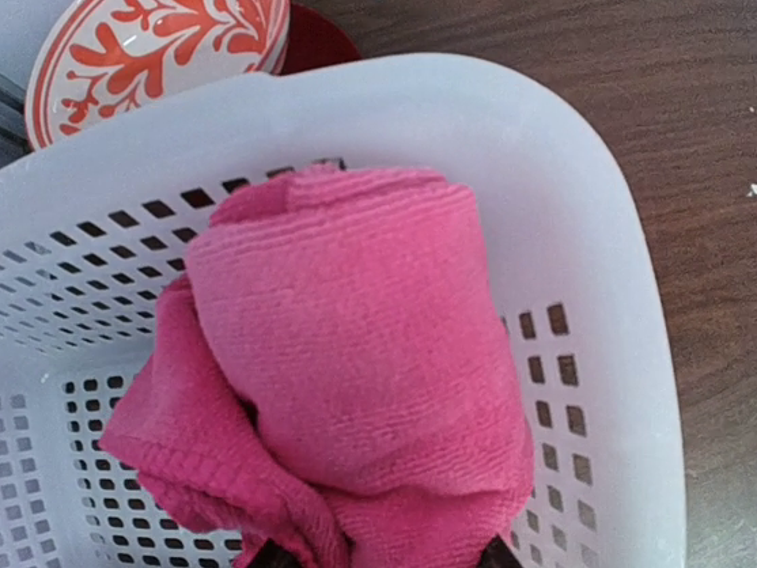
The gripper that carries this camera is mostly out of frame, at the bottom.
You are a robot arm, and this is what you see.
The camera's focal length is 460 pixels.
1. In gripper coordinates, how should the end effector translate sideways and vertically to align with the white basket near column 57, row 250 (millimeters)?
88 mm to the left, then 58 mm up
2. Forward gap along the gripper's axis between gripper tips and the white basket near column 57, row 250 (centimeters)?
3.5 cm
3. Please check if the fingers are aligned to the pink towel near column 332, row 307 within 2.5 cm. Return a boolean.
False
